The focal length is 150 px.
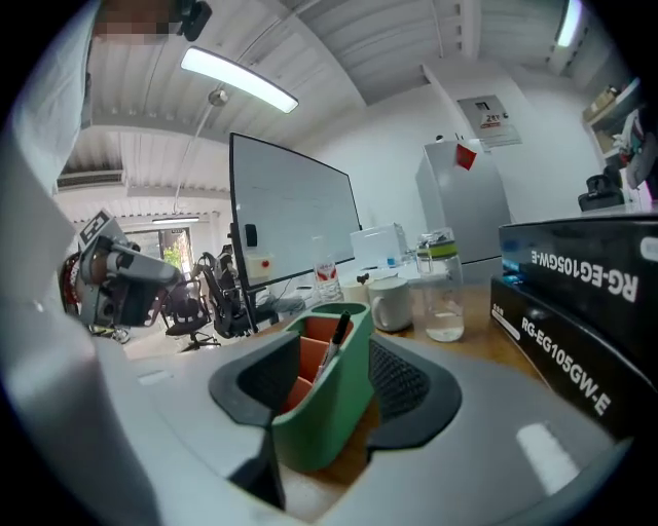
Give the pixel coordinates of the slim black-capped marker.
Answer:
(336, 334)

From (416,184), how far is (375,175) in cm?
51.5

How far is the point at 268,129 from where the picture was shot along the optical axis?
191.1 cm

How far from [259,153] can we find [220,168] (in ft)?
9.14

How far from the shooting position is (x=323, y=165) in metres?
1.26

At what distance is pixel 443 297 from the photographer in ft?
0.68

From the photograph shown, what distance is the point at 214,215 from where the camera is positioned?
3.95 m

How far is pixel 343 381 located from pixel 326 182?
137.9 cm

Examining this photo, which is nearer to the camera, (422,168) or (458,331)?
(458,331)

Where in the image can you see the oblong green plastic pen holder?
[327,416]

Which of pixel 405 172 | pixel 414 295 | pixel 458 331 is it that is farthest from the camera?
pixel 405 172

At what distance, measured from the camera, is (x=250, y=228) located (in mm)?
704

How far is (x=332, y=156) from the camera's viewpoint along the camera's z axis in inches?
75.77

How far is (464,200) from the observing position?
775 millimetres

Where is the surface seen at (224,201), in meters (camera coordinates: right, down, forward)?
(-3.004, -1.623, 3.672)

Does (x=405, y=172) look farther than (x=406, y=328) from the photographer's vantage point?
Yes

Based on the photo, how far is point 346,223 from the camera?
4.574 feet

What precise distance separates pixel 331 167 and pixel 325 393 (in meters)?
1.59

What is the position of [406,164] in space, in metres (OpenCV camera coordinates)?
(0.803, -1.025, 1.421)
